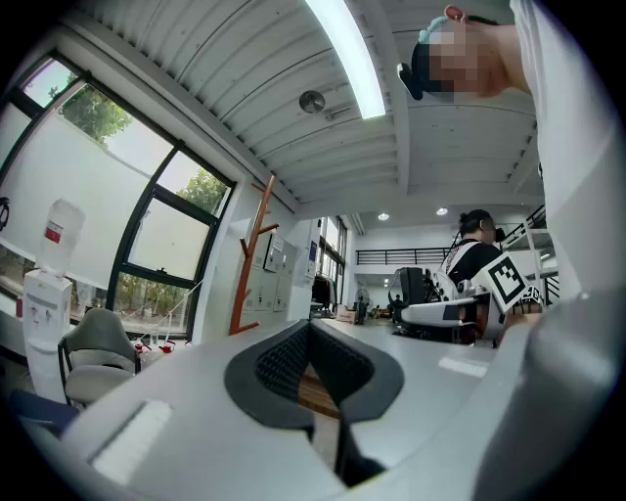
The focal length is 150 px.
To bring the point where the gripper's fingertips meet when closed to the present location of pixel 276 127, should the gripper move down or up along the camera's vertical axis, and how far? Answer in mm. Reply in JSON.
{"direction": "up", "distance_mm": 1520}

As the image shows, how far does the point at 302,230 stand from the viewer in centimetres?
324.4

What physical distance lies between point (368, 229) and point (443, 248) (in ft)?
12.87

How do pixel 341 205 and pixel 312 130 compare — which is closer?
pixel 312 130

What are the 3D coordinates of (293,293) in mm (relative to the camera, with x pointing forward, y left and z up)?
(2081, 266, -641)

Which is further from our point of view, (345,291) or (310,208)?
(345,291)

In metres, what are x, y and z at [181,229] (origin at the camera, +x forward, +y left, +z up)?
(1.378, 1.518, 0.227)

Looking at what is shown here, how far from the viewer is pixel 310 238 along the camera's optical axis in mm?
3591

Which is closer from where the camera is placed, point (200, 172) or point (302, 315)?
point (200, 172)

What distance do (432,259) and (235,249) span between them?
8.11 metres

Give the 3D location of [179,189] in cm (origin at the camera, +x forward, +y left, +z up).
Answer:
(134.2, 158.9, 71.6)

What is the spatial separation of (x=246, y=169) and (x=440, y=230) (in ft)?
27.56

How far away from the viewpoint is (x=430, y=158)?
1454 millimetres

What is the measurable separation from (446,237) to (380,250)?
3428 mm

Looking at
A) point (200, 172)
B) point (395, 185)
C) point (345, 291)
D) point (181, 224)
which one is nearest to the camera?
point (181, 224)

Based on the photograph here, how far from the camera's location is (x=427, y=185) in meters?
1.89

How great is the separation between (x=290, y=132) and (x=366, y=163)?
43.50 inches

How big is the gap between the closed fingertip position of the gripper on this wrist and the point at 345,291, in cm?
692.4

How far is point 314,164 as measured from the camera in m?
2.01

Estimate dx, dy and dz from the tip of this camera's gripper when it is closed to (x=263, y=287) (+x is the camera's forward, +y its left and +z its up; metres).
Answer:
(1.460, 0.549, -0.373)

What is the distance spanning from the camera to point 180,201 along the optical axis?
131.2cm

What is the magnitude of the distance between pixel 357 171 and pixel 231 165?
1792 millimetres

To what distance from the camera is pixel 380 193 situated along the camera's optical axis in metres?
2.25

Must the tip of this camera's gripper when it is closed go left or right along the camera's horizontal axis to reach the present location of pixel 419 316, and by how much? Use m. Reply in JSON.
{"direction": "right", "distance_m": 0.122}

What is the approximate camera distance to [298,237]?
10.206 feet

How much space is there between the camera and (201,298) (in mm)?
1449

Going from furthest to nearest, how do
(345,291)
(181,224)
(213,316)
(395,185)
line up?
(345,291) → (395,185) → (181,224) → (213,316)
